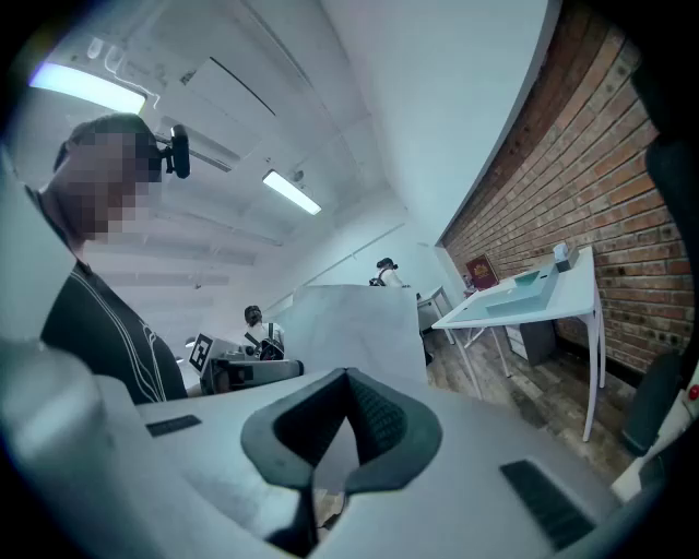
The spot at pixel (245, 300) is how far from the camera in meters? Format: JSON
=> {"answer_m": 4.68}
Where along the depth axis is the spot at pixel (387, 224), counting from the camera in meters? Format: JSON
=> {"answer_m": 3.20}
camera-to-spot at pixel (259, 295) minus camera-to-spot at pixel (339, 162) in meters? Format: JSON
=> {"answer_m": 2.36}
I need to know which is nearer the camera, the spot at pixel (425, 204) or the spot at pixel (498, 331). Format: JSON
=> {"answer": "spot at pixel (498, 331)"}
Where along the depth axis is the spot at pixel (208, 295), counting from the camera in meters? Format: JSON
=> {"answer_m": 3.96}
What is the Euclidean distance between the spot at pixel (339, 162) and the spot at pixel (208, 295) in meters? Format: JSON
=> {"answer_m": 4.91}
